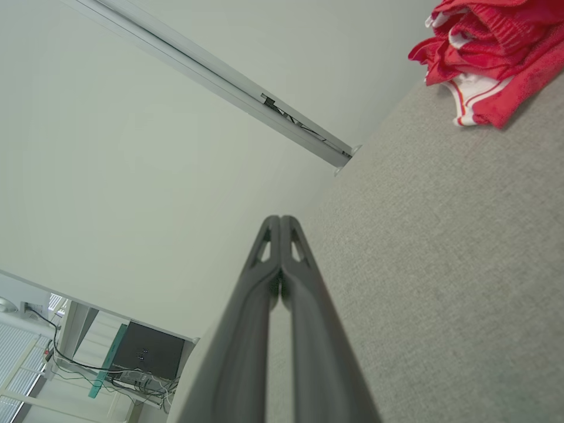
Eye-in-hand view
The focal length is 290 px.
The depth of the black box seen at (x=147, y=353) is 2.020 meters.
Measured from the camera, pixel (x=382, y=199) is 0.298 meters away.
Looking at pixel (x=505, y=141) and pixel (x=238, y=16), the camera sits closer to pixel (x=505, y=141).
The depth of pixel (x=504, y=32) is 0.189 meters.
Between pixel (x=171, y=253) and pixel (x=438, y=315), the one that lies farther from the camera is pixel (x=171, y=253).
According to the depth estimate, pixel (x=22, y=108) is 0.684 meters from the camera.
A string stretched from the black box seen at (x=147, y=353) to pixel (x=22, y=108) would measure 1.862 meters.
